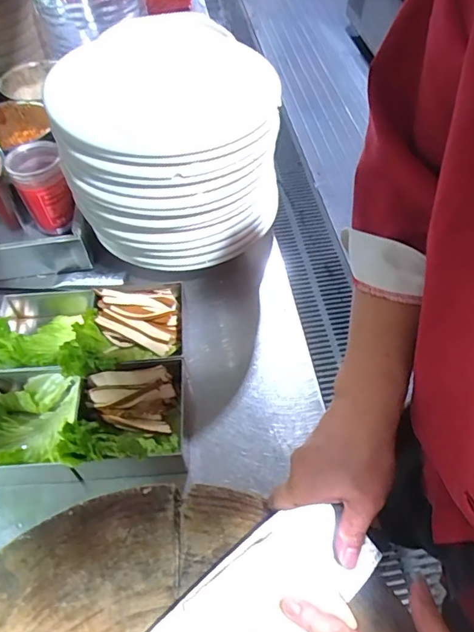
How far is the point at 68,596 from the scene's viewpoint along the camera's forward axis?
0.41 meters

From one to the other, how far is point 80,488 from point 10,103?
0.72m

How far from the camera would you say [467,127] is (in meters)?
0.26

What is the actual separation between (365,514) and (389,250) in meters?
0.21

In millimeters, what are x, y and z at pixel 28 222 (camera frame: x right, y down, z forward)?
(-357, -160, 830)

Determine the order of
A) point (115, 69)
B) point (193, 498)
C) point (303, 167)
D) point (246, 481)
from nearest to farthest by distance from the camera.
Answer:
point (193, 498) → point (246, 481) → point (115, 69) → point (303, 167)

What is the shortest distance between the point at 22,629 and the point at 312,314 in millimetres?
1594

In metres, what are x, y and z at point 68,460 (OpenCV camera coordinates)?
(-0.177, 0.152, 0.511)

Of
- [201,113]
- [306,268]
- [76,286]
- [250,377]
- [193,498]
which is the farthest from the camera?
[306,268]

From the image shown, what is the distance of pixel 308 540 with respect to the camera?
40.5 centimetres

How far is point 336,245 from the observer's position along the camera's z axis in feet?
6.77

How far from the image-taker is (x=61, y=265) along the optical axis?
0.75 meters

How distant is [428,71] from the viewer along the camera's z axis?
11.80 inches

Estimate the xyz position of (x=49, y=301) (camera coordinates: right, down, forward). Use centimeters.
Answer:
(-27.0, -2.1, 69.8)

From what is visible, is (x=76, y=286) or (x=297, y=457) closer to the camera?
(x=297, y=457)

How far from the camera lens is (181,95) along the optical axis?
126.3cm

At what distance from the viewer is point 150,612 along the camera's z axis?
1.328 ft

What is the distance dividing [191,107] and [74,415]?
103.8 centimetres

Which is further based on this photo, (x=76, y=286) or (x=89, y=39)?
(x=89, y=39)

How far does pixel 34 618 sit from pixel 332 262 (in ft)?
5.84

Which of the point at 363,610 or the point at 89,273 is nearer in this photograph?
the point at 363,610

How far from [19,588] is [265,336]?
0.40m

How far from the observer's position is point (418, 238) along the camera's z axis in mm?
381
